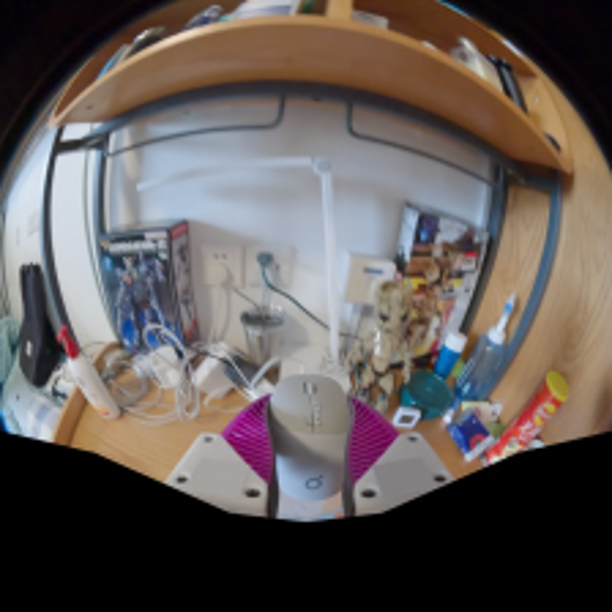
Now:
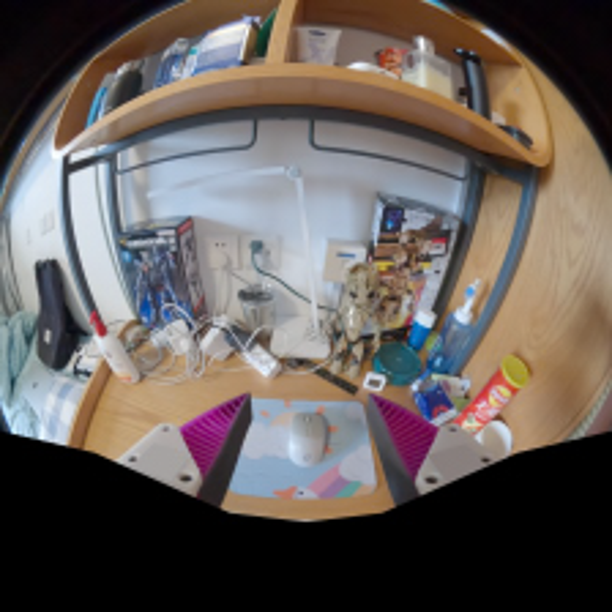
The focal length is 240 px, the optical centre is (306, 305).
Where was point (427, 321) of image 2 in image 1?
[457, 344]
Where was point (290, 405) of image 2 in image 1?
hidden
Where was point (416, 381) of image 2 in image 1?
[448, 411]
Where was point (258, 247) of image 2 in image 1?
[267, 260]
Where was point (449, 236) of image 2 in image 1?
[479, 250]
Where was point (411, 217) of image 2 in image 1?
[445, 227]
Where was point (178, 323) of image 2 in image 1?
[166, 350]
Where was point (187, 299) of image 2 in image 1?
[176, 320]
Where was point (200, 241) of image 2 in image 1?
[196, 251]
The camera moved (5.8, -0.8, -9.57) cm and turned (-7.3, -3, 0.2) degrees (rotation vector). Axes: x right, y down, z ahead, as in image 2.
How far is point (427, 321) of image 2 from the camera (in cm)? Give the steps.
Match in image 1: (457, 344)
Lens distortion: too large to triangulate
Estimated depth ~ 51.0 cm
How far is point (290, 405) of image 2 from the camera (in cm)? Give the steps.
Match in image 1: hidden, so can't triangulate
Estimated depth ~ 45.5 cm
